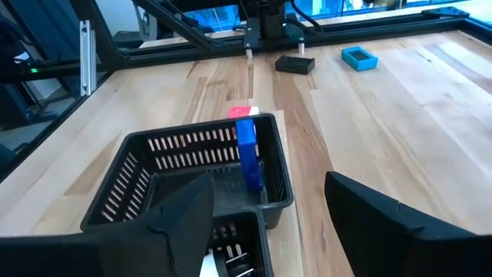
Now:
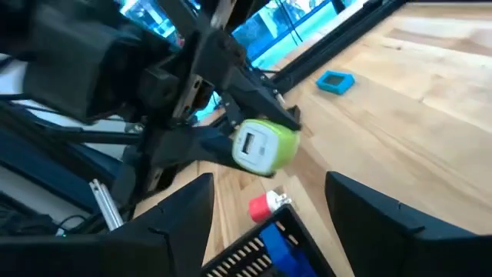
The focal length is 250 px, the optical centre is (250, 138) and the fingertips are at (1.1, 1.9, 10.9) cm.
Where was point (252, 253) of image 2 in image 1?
[216, 140]
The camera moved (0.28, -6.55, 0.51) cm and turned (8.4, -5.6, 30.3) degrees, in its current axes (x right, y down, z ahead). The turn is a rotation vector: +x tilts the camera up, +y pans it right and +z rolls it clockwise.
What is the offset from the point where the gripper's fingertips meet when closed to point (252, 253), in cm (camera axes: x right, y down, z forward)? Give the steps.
In image 1: (216, 140)
Lens distortion: small
With the camera's turn undone = (216, 140) rotated by (-8.4, 5.6, -30.3) degrees = (254, 186)
Disparity in y = 186 - 253 = -67 px
Pixels from centre = 186 - 138 = 48 px
Depth = (focal length * move down - pixels from centre * move ahead) / disparity = (250 * (-6.55) - 48 * 0.51) / (-67) = (-1637.5 - 24.48) / (-67) = -1661.98 / (-67) = 24.8 cm
Right of the camera = (x - centre x) * depth / focal length = (252 - 250) * 24.8 / 250 = 0.2 cm
Down from the camera = (y - centre y) * depth / focal length = (253 - 138) * 24.8 / 250 = 11.4 cm
Offset = (right, down, depth) - fingertips = (0.2, 11.4, 24.8) - (1.1, 1.9, 10.9) = (-0.9, 9.5, 13.9) cm
Would the fingertips close on that exact spot? no
